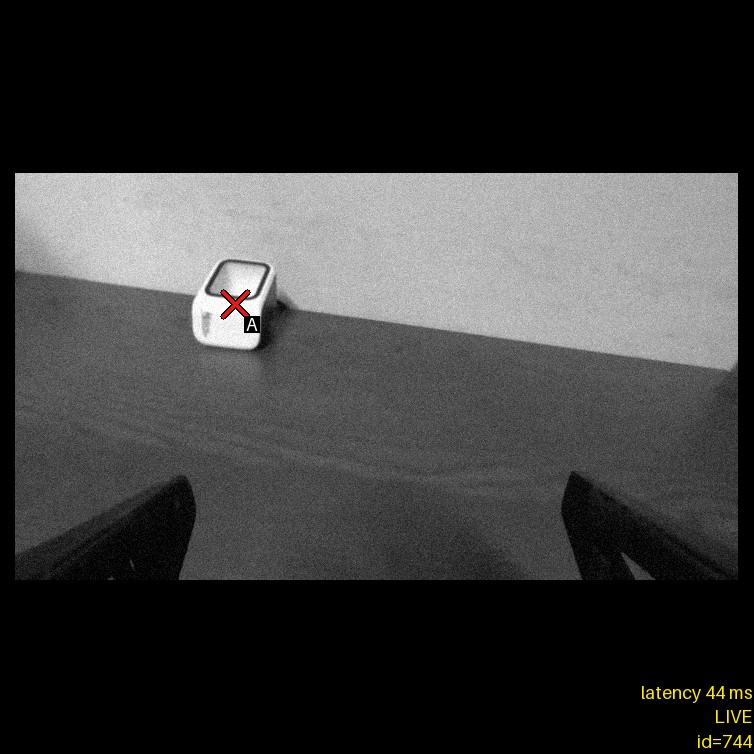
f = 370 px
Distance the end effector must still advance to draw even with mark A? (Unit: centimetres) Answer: 37.9
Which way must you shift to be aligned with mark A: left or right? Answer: left
